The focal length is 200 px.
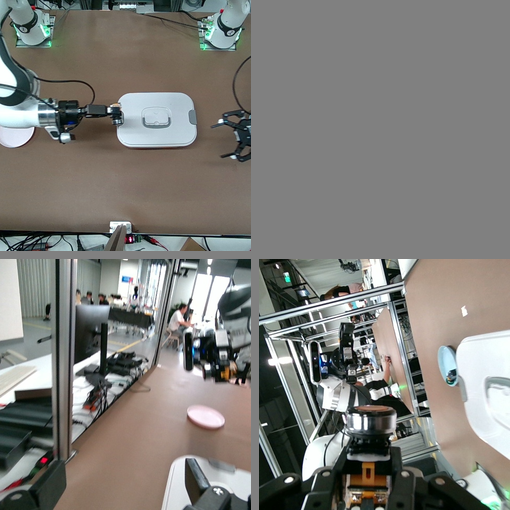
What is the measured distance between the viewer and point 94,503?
511mm

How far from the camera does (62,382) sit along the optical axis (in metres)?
0.493

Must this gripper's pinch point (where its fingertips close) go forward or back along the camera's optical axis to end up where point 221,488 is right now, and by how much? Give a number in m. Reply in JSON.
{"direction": "back", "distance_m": 0.062}

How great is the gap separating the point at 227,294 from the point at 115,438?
58.1 cm

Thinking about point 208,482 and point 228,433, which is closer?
point 208,482

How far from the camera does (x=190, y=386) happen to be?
1330 mm

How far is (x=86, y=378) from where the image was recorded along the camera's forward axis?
119.0 cm

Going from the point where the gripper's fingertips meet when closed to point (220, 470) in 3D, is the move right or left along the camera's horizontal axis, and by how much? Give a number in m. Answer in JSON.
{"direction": "right", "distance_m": 0.272}

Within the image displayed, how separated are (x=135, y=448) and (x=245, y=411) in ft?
2.506

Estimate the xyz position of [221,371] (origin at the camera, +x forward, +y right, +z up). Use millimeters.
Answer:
(487, 238, 33)

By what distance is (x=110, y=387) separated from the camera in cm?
114.5

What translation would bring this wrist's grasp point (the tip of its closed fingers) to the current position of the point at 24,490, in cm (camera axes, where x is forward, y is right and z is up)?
(-5.0, -5.6, 0.6)

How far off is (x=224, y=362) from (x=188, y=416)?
0.518 m

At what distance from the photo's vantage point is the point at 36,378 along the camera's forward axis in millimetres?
1167

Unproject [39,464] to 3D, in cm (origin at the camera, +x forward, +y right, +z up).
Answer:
(61.1, -25.2, -23.8)

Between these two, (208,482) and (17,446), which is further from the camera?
(17,446)

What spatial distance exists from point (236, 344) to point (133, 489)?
480 millimetres

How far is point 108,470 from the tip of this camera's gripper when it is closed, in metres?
0.490

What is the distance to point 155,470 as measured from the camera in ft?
2.063

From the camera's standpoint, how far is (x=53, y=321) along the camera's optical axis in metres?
0.428

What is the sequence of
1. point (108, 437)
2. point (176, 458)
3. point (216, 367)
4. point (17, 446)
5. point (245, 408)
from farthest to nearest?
point (245, 408) > point (108, 437) > point (176, 458) > point (17, 446) > point (216, 367)

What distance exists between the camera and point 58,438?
1.893ft

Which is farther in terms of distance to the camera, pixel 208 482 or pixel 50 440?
pixel 50 440

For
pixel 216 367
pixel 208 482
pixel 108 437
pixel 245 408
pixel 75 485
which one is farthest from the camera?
pixel 245 408

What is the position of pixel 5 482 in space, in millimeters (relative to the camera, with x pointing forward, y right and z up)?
(548, -315, -258)

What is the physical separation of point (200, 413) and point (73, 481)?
68.2cm

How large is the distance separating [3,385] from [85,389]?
0.393m
